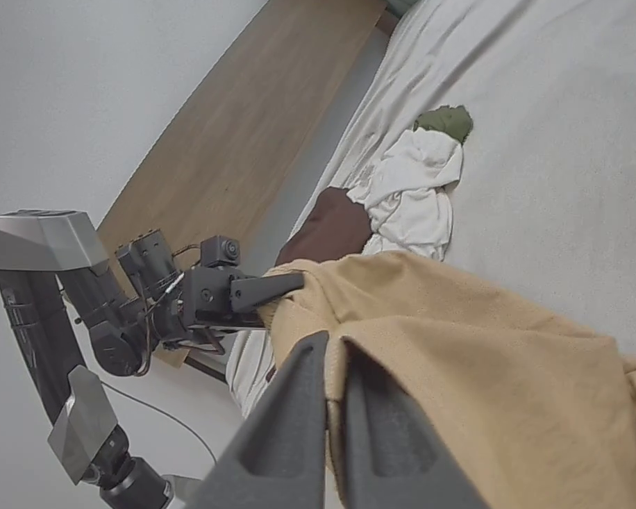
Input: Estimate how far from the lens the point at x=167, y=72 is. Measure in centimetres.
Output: 102.7 centimetres
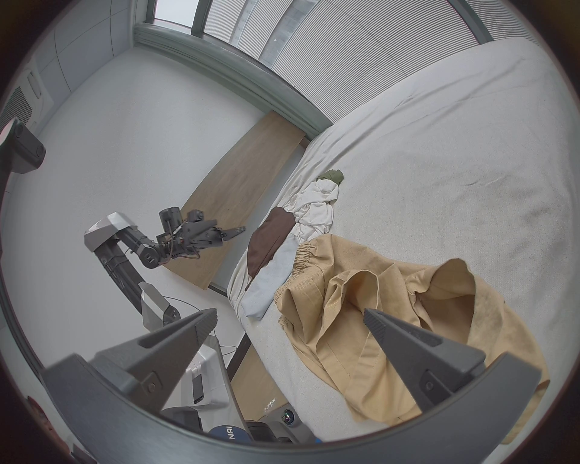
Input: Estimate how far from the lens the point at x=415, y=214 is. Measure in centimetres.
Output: 23.0 centimetres
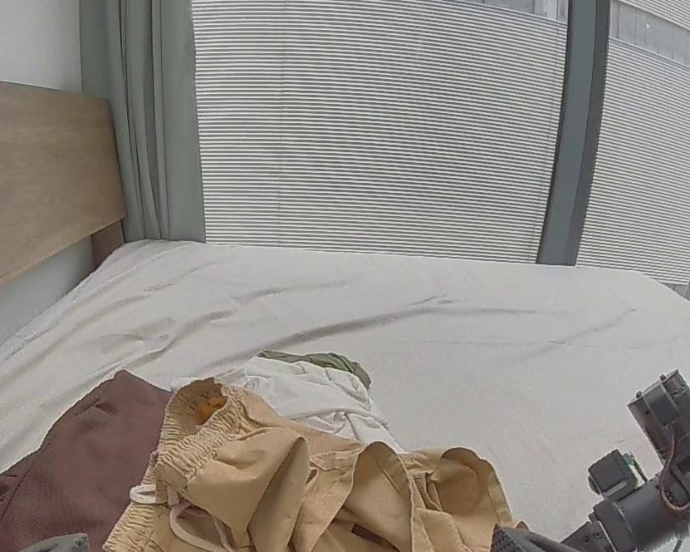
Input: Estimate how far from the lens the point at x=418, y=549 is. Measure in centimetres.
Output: 28.5 centimetres
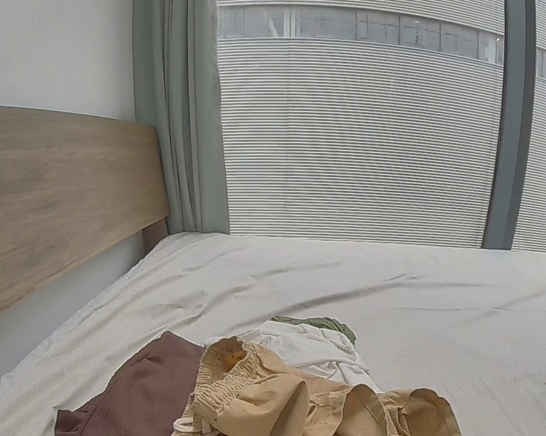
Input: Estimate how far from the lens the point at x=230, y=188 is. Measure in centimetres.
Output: 154.7 centimetres
